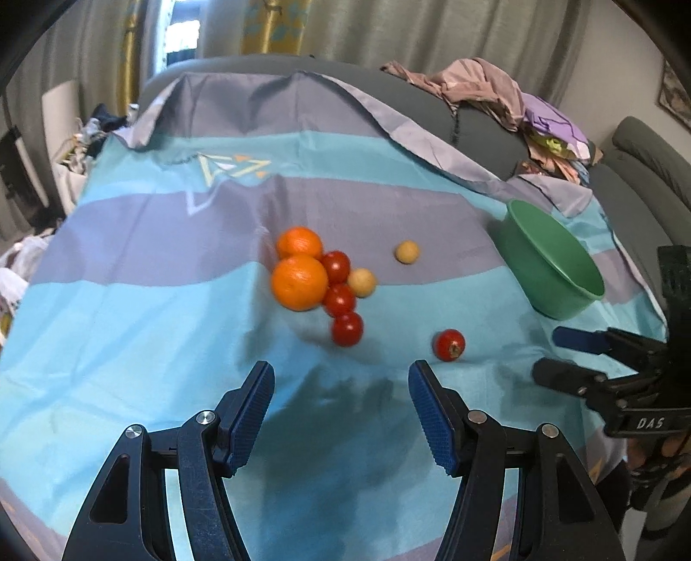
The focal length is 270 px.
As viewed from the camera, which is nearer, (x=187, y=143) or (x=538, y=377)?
(x=538, y=377)

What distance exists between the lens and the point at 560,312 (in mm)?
264

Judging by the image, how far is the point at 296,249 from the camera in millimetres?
226

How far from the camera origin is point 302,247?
22.7 centimetres

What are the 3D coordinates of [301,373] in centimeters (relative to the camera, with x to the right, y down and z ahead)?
(-2.6, 4.7, 15.3)

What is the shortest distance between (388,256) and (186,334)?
0.713 feet

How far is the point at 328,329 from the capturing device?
0.705 feet

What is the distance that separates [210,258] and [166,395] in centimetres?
13.8

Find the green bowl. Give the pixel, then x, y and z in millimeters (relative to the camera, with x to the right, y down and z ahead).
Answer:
[531,258], at (222, -45, 258)

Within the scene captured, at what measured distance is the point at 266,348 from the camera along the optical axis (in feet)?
0.571

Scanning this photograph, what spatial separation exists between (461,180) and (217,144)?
504mm

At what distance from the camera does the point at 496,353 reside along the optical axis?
0.721 feet

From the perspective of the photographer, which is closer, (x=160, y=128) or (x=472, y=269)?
(x=472, y=269)

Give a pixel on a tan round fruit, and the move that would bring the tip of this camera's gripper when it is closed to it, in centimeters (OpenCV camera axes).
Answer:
(361, 283), offset (1.5, -4.6, 10.4)

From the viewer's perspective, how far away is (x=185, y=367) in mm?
157

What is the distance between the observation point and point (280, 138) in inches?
18.01

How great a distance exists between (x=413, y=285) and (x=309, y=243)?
11.6cm

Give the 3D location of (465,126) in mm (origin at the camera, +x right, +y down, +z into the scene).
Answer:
(312, -437, 533)

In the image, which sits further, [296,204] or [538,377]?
[296,204]
